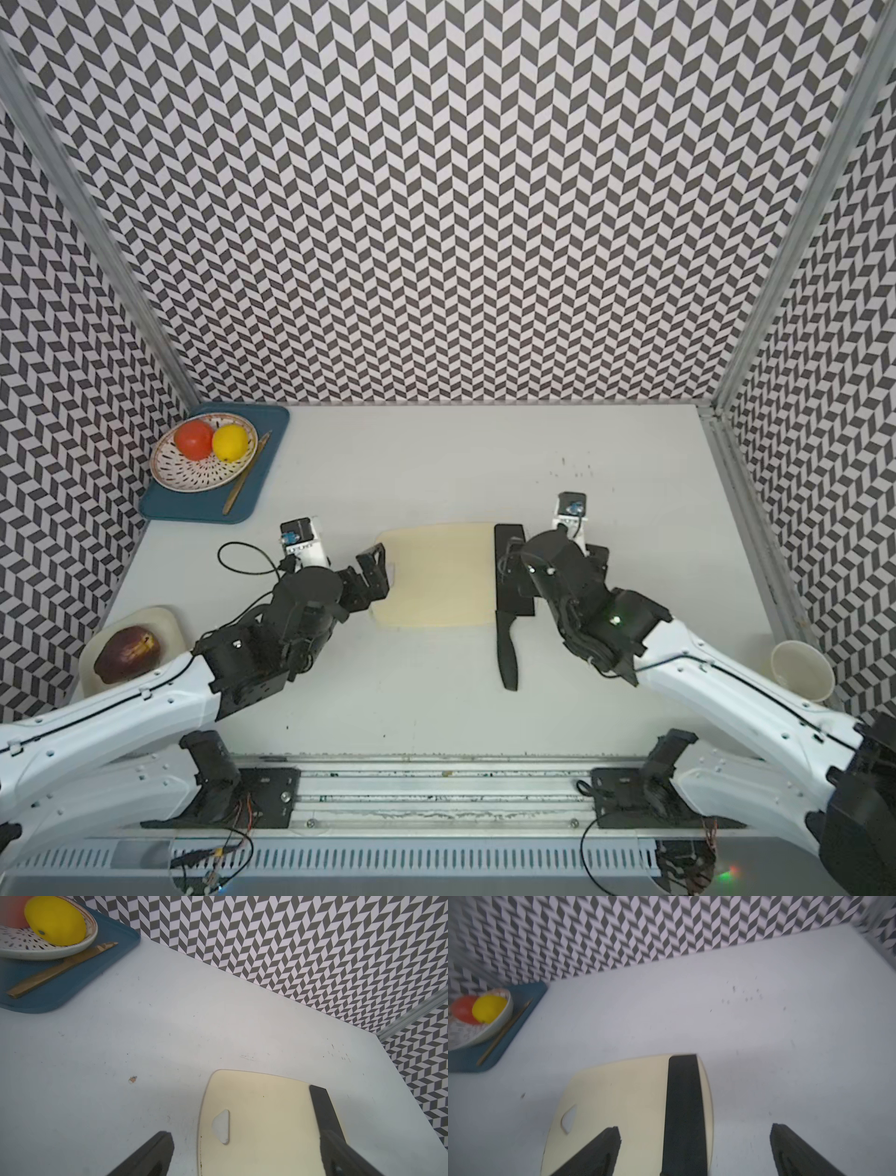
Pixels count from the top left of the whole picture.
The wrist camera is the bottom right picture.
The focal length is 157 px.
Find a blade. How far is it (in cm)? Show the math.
Location: (684, 1101)
Endpoints: (665, 1115), (704, 1115)
Apparent span = 704 − 665 = 39 px
True span ≈ 6.1 cm
Depth = focal length × true span ÷ apparent span = 157 × 6.1 ÷ 39 = 24.6 cm
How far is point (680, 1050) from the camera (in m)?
0.308
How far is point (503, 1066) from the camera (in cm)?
37.1
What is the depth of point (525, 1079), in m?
0.341
